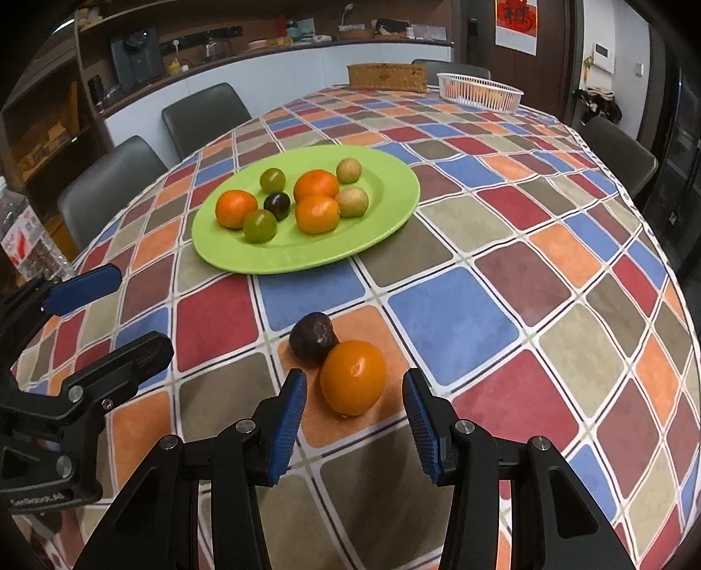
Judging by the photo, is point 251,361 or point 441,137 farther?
point 441,137

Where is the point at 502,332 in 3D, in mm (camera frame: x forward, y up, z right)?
(153, -19, 94)

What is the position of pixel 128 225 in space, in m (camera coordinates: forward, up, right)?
(0.298, 0.119, -0.353)

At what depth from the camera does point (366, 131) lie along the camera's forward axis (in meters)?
0.381

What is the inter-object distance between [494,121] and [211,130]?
0.978m

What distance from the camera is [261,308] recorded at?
17.8 cm

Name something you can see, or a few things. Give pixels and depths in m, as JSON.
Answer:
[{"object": "green plate", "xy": [385, 193], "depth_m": 0.230}, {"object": "dark plum", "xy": [312, 338], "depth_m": 0.139}, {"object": "orange", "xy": [353, 377], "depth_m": 0.119}]

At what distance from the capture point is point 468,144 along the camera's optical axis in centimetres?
34.0

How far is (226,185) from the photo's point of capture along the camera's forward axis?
0.264 meters

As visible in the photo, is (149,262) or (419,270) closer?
(419,270)

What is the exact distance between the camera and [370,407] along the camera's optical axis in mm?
123

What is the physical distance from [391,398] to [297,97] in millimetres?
1786

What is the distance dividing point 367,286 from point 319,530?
0.151m

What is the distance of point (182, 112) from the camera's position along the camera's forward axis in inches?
26.53

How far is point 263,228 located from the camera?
0.665 feet

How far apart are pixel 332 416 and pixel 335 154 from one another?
282 mm

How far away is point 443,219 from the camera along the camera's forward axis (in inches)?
8.73

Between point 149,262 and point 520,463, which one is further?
point 149,262
